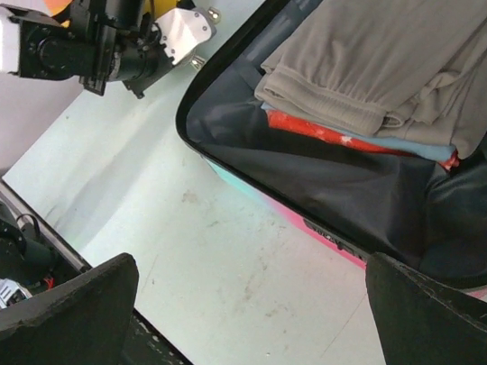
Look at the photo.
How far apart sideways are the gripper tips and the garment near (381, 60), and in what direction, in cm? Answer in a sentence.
Lining my fingers up with the garment near (381, 60) takes a sideways move of 14.8 centimeters to the right.
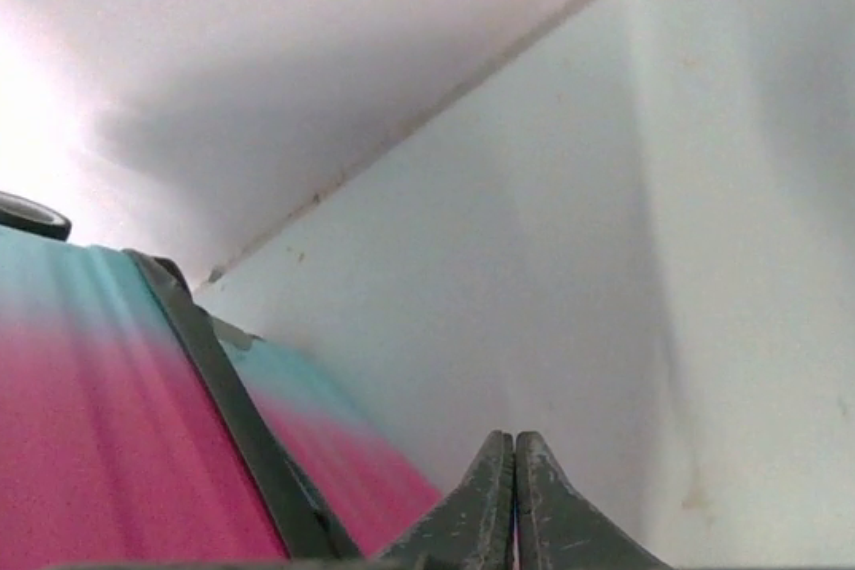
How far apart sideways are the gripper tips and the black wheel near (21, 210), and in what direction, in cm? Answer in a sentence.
Lining my fingers up with the black wheel near (21, 210) takes a sideways move of 28.7 centimeters to the left.
